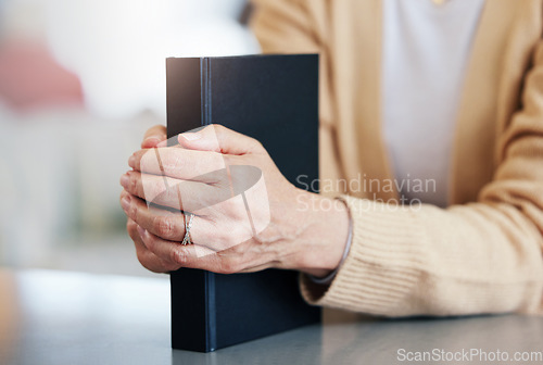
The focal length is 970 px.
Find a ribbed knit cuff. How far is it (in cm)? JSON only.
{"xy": [376, 262], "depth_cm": 77.8}
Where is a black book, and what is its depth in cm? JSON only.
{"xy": [294, 152], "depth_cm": 78.5}
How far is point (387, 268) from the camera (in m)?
0.785
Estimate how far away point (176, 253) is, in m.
0.671
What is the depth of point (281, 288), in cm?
78.1
